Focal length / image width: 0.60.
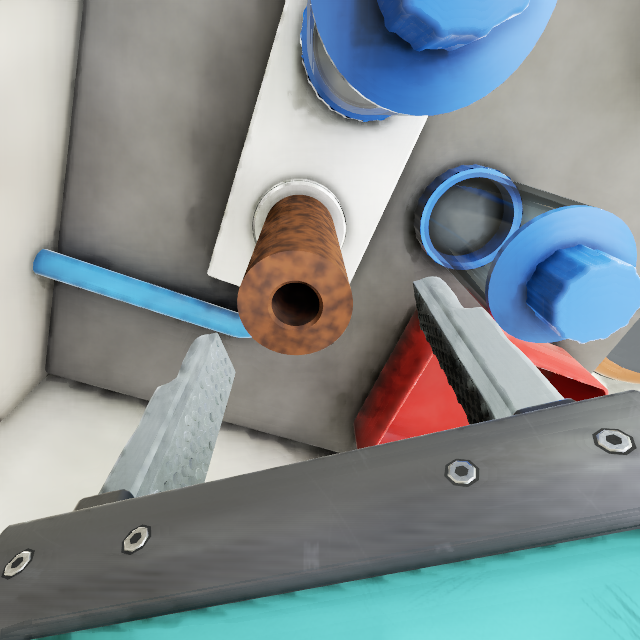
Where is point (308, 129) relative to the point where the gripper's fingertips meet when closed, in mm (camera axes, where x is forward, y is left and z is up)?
(113, 7, 132)

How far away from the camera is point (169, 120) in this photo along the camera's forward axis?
29.6 centimetres

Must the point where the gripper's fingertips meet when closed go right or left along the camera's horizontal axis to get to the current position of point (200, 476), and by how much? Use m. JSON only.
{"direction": "left", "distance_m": 0.033}

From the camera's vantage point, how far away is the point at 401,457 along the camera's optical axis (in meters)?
0.061

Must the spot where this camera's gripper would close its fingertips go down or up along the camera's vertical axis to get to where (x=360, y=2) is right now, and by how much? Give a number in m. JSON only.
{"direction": "up", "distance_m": 0.096}

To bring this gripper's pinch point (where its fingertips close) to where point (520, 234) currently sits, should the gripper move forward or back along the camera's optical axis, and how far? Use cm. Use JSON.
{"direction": "forward", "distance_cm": 4.1}

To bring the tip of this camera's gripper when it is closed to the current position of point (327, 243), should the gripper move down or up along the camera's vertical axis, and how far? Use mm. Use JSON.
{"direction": "up", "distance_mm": 39}

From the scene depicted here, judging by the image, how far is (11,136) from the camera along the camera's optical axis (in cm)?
24.3

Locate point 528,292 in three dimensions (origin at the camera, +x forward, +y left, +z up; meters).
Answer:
(0.202, -0.107, 0.014)

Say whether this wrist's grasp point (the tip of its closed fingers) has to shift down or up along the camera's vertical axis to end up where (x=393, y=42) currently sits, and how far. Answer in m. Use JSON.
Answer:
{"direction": "up", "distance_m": 0.087}

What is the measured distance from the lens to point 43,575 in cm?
6.0

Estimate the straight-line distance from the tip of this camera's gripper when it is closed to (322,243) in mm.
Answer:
47

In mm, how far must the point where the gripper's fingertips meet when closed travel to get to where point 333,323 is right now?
23

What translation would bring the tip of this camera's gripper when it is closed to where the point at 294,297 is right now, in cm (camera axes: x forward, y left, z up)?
(5.1, 1.3, 1.5)

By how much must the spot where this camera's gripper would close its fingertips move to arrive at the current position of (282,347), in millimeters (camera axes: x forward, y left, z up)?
(27, 17, -9)

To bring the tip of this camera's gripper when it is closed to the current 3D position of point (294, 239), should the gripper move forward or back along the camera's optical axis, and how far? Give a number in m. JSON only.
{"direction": "forward", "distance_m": 0.021}

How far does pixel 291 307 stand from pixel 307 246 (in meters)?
0.038

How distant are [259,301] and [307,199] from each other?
11.5 centimetres

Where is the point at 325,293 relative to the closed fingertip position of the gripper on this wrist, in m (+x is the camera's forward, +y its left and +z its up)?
(0.016, -0.003, 0.015)

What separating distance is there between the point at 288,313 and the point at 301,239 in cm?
3.5
